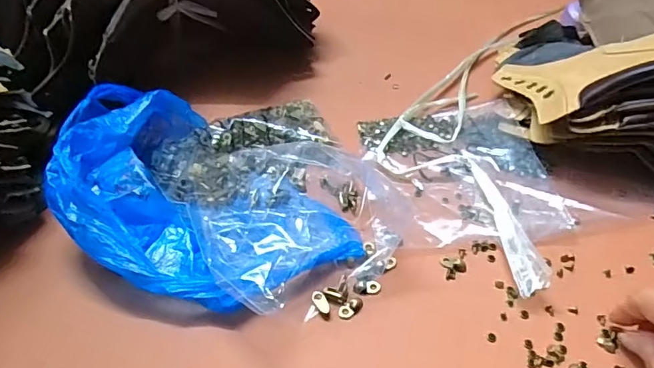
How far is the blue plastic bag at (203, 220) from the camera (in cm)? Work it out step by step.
Endpoints: (94, 87), (335, 263)
True size ≈ 22.8 cm
Size in pixels = √((335 - 94)² + (263 - 87)²) = 298 px
Focal length ≈ 480 px
Distance from the camera = focal length · true size / size in pixels = 480 · 22.8 / 298 = 36.7 cm
